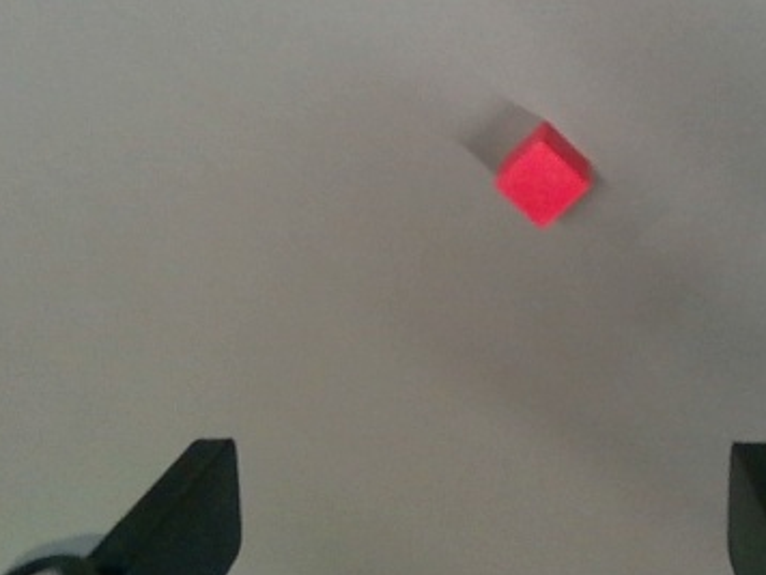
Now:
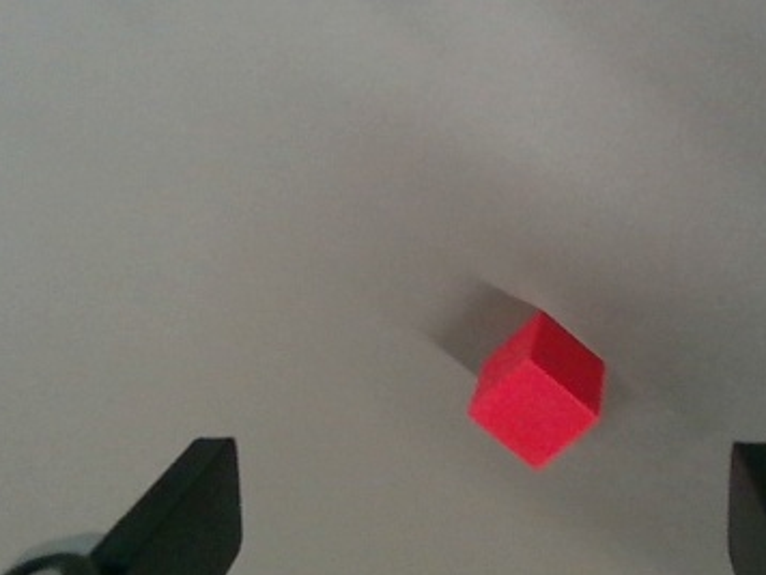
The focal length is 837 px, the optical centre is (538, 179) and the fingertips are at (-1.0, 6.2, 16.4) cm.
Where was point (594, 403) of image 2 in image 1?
[587, 180]
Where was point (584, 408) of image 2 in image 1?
[579, 181]
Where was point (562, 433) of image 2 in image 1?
[562, 199]
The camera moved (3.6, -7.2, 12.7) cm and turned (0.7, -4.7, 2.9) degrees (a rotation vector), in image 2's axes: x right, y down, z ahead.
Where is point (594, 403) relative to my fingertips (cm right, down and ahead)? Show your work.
In image 1: (587, 180)
Lens distortion: small
With the camera's turn undone = (587, 180) rotated by (-0.7, 4.7, -2.9) degrees = (657, 186)
Shift in y = 186 - 403 = -217 px
Pixels from centre = 186 - 179 = 7 px
Depth = (focal length * move down - pixels from centre * move ahead) / shift = (837 * (-7.2) - 7 * 12.7) / (-217) = (-6026.4 - 88.9) / (-217) = -6115.3 / (-217) = 28.2 cm
Right of the camera = (x - centre x) * depth / focal length = (594 - 538) * 28.2 / 837 = 1.9 cm
Down from the camera = (y - centre y) * depth / focal length = (403 - 179) * 28.2 / 837 = 7.5 cm
Offset = (right, down, depth) - fingertips = (1.9, 7.5, 28.2) - (-1.0, 6.2, 16.4) = (2.9, 1.3, 11.8) cm
Between the fingers? no
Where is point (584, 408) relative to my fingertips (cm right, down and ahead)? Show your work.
In image 1: (579, 181)
Lens distortion: small
With the camera's turn undone = (579, 181) rotated by (-0.7, 4.7, -2.9) degrees = (649, 187)
Shift in y = 187 - 408 = -221 px
Pixels from centre = 187 - 179 = 8 px
Depth = (focal length * move down - pixels from centre * move ahead) / shift = (837 * (-7.2) - 8 * 12.7) / (-221) = (-6026.4 - 101.6) / (-221) = -6128 / (-221) = 27.7 cm
Right of the camera = (x - centre x) * depth / focal length = (584 - 538) * 27.7 / 837 = 1.5 cm
Down from the camera = (y - centre y) * depth / focal length = (408 - 179) * 27.7 / 837 = 7.6 cm
Offset = (right, down, depth) - fingertips = (1.5, 7.6, 27.7) - (-1.0, 6.2, 16.4) = (2.5, 1.4, 11.3) cm
Between the fingers? no
